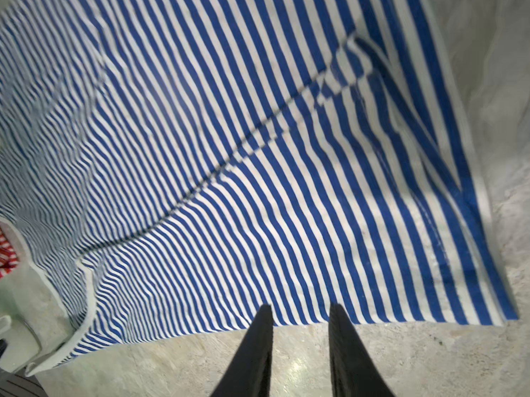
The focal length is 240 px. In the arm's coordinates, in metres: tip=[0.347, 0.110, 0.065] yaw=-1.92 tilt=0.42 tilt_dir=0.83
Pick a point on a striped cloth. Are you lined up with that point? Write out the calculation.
Striped cloth: at (234, 160)
Spot straight below the gripper: (333, 239)
Error right in the image ≈ -0.067 m
Error up in the image ≈ 0.041 m
Image right, in the arm's axes = (cos(yaw), sin(yaw)) = (cos(-1.92), sin(-1.92)) = (-0.342, -0.940)
Image up, in the arm's axes = (-sin(yaw), cos(yaw)) = (0.940, -0.342)
Move = error right × image right + error up × image up = -0.067 × (-0.342, -0.940) + 0.041 × (0.940, -0.342) = (0.061, 0.049) m
Goal = tip + move = (0.347, 0.110) + (0.061, 0.049) = (0.408, 0.159) m
Length of the move = √(0.061² + 0.049²) = 0.078 m
Lined up (within 0.02 m)? 0.078 ≥ 0.02, so no
